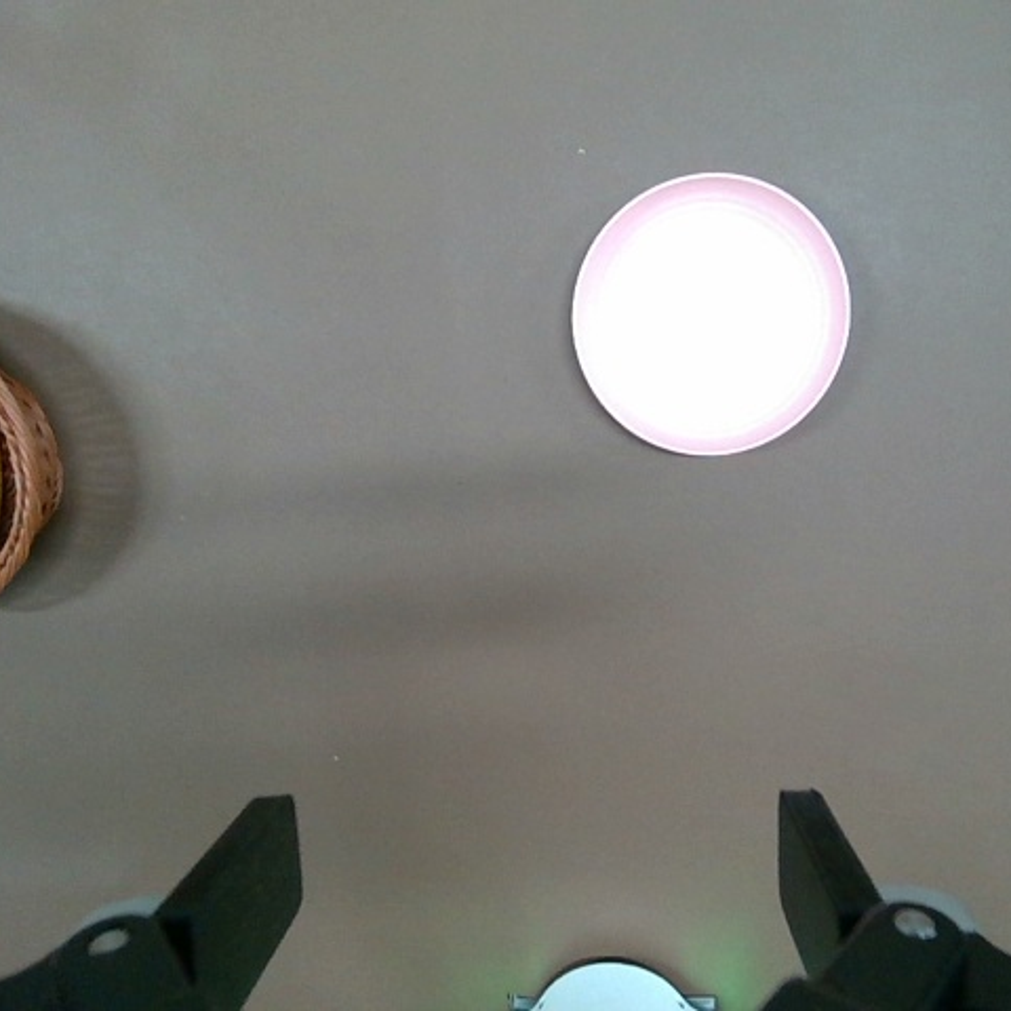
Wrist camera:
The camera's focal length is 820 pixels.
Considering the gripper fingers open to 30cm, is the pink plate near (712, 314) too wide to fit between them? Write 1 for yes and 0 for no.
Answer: 0
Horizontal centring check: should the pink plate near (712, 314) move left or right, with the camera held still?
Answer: left
